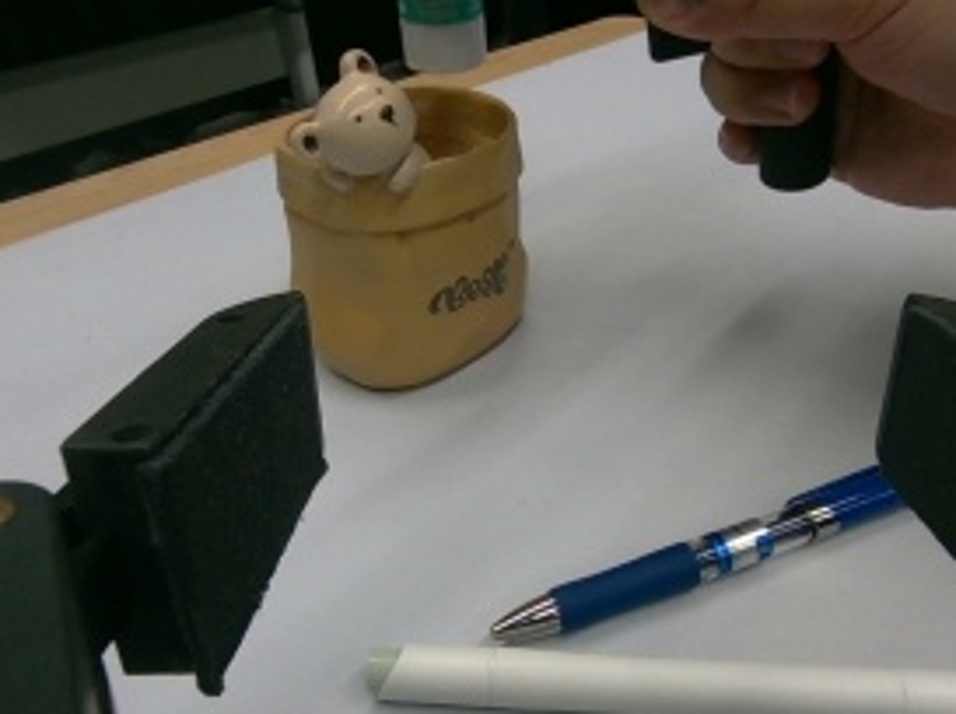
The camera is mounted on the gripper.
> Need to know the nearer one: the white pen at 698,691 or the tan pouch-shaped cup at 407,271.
The white pen.
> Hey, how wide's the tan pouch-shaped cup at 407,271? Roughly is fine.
0.07 m.
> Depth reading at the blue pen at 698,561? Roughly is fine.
0.20 m.
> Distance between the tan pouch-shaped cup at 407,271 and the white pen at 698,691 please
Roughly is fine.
0.14 m.
